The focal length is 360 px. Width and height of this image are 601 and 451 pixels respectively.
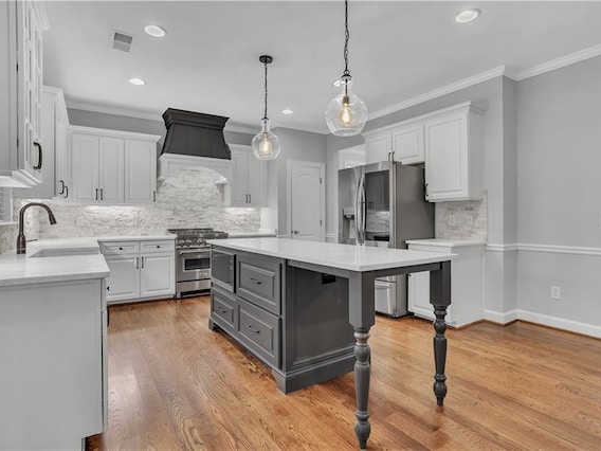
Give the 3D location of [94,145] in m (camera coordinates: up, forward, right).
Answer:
(1.09, 4.86, -2.80)

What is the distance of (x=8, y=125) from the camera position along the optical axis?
1656mm

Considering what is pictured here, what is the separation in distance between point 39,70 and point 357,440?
3.02 m

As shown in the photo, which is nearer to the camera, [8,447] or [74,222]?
[8,447]

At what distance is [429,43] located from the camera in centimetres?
335

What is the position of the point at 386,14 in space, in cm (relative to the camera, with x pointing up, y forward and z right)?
(170, 286, 69)

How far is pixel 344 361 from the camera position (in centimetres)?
265

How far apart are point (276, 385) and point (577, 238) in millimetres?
3285

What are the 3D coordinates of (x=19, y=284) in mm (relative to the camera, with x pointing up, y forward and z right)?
(-251, 1520, -1198)

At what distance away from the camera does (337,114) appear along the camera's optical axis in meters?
2.61

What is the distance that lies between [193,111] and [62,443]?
4601 mm

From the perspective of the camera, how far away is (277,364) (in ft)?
8.04

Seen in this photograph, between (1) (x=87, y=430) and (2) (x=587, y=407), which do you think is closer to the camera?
(1) (x=87, y=430)

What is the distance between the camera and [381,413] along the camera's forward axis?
2.13 metres

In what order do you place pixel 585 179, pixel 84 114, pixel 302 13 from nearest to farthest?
pixel 302 13
pixel 585 179
pixel 84 114

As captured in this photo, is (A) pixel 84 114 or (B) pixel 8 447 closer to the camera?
(B) pixel 8 447

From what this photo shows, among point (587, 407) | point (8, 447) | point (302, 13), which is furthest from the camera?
point (302, 13)

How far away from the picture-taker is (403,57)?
3.63 m

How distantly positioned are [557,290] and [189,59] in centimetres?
449

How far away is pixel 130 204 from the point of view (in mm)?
5136

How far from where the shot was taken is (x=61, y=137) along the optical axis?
3.91 m

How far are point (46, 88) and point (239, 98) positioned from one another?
2.25 metres

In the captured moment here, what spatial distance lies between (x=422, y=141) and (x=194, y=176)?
12.0 feet
